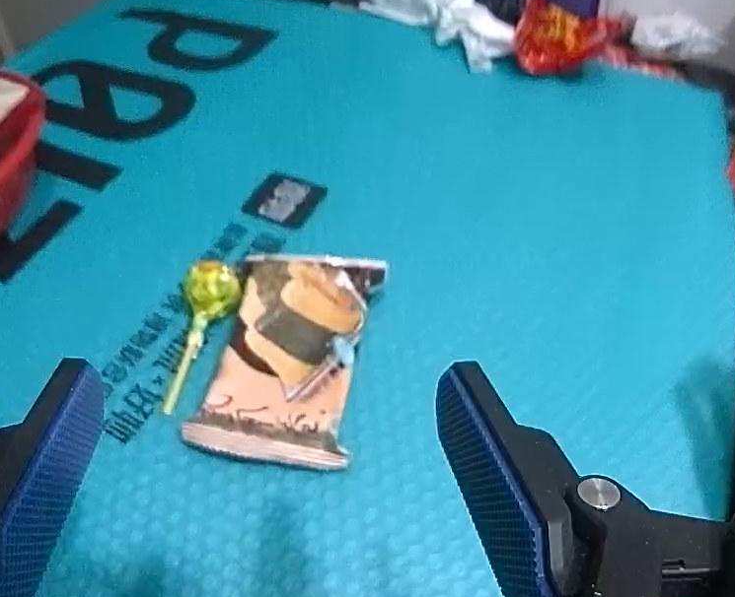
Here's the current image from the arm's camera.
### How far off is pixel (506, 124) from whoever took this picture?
Looking through the camera, pixel (506, 124) is about 38.1 cm away.

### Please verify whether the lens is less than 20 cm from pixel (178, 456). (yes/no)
no

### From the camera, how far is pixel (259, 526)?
Pixel (259, 526) appears at a camera distance of 22.3 cm.

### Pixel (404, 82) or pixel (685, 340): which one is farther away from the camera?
Of pixel (404, 82) and pixel (685, 340), the more remote from the camera is pixel (404, 82).

